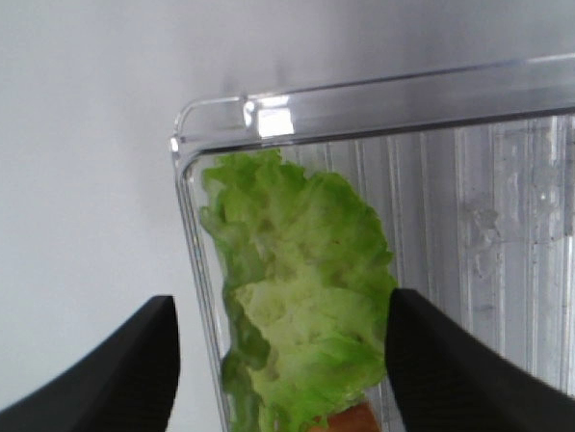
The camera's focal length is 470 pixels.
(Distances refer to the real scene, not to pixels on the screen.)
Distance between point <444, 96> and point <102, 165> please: 123mm
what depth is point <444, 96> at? 158mm
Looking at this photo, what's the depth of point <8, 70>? 166mm
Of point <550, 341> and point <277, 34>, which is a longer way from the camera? point <550, 341>
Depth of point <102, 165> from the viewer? 174mm
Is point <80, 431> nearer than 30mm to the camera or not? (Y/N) N
